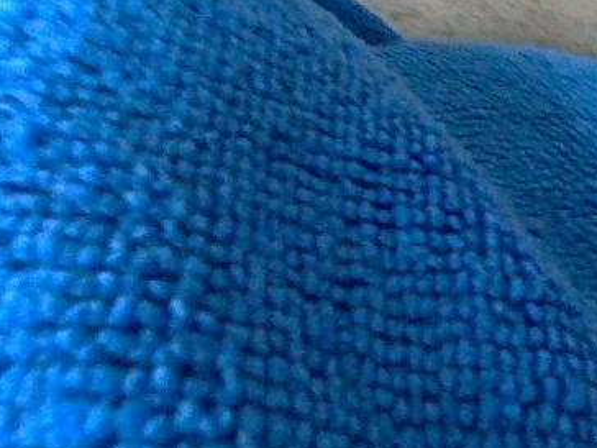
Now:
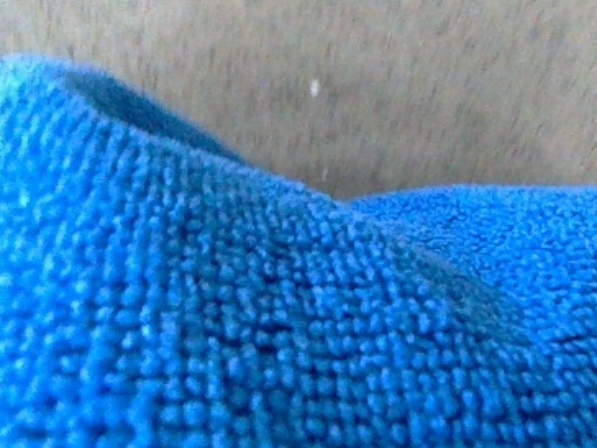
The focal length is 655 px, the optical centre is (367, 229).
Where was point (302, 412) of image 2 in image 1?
moved
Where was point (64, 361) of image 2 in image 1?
moved
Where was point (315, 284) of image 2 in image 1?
moved
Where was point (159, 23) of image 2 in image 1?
out of view
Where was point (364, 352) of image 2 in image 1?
moved
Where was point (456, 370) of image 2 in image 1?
moved
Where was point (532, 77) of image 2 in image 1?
out of view
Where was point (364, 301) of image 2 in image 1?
moved
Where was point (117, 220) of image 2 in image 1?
moved
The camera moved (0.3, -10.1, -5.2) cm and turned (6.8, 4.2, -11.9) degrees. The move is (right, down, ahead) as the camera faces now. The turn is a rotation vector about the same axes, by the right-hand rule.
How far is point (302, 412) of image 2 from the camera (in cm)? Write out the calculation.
Same point in image 1: it moved, so can't triangulate
Estimated depth ≈ 6.1 cm
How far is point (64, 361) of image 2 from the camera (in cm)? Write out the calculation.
Same point in image 1: it moved, so can't triangulate
Estimated depth ≈ 5.8 cm
